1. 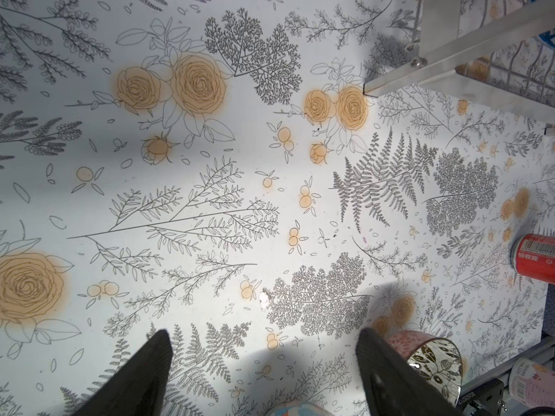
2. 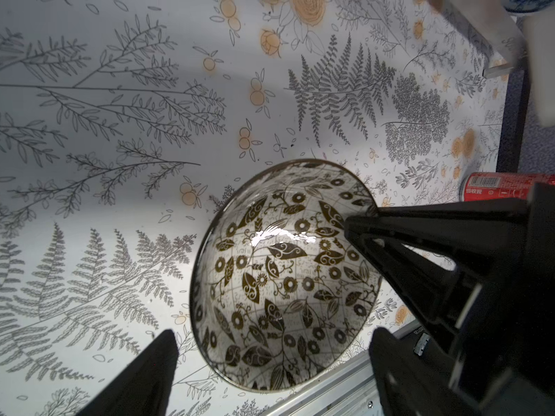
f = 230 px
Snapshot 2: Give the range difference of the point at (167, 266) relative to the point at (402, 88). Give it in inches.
-4.7 inches

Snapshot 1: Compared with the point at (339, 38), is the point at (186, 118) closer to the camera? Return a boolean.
true

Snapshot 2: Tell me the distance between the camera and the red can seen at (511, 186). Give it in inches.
13.9 inches

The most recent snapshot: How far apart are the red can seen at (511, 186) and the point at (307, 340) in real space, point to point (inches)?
15.7 inches

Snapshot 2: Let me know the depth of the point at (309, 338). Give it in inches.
6.2 inches

